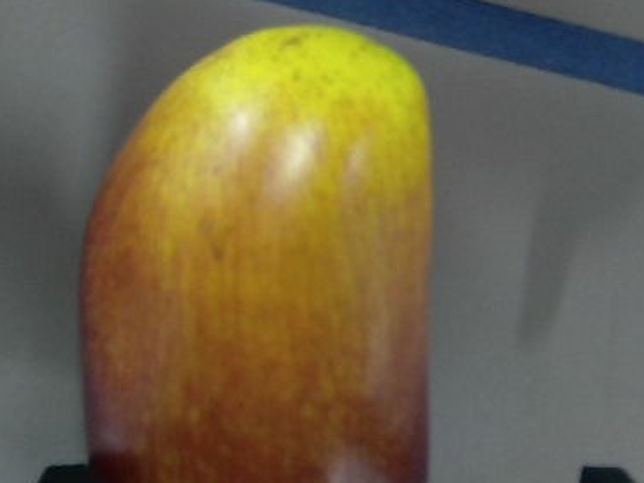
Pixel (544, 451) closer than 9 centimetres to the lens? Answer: no
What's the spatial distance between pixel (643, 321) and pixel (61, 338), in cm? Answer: I'd say 13.5 centimetres.
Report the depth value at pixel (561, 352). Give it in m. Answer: Approximately 0.197 metres.
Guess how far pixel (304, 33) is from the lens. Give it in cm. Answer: The depth is 14.1 centimetres.
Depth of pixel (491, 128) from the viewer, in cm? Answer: The depth is 17.6 centimetres.
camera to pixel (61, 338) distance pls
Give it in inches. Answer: Depth: 7.0 inches.
